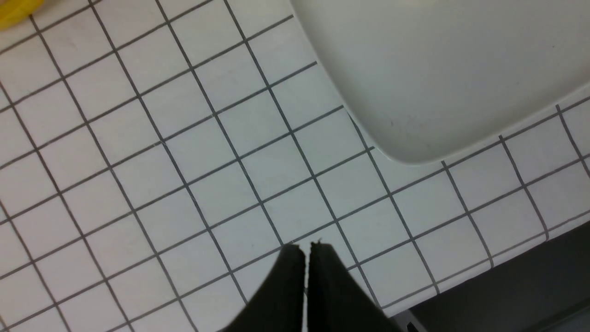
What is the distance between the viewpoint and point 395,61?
316mm

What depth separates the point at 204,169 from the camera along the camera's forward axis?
330 millimetres

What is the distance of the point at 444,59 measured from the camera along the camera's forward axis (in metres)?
0.315

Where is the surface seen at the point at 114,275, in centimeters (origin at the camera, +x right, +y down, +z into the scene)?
(-14.7, 8.4, 33.8)

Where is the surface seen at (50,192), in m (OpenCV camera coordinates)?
(-0.198, 0.017, 0.335)

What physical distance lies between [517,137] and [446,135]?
5.9 centimetres

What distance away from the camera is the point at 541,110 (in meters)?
0.304

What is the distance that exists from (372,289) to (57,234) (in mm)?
257

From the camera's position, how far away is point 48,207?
0.336 m

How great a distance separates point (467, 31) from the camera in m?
0.314

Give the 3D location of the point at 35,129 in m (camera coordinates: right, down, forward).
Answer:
(-0.208, -0.033, 0.332)

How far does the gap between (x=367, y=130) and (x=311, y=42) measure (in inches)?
2.99

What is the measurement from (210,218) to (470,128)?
212mm

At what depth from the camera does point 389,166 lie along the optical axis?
1.072ft

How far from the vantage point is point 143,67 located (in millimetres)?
327

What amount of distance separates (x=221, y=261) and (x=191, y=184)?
6.7 centimetres

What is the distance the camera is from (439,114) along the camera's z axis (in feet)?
1.040

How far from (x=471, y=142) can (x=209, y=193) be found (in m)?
0.204
